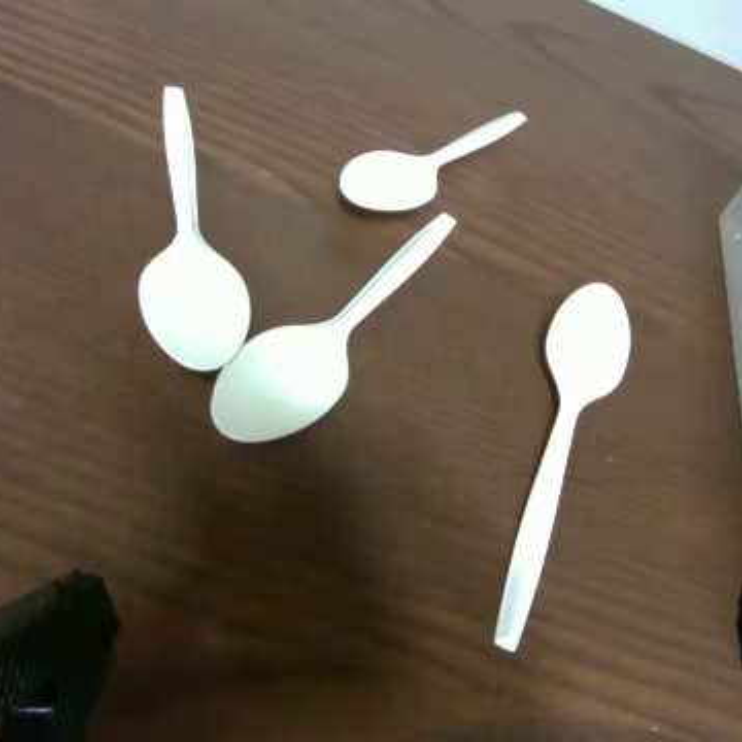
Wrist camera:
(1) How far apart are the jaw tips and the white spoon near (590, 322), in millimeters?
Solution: 224
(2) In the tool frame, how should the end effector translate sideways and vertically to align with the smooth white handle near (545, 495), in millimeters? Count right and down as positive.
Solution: 48, 80
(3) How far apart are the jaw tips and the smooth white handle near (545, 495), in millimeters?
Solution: 164
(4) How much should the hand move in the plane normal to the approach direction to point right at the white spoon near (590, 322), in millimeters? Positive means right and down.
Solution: 76, 40
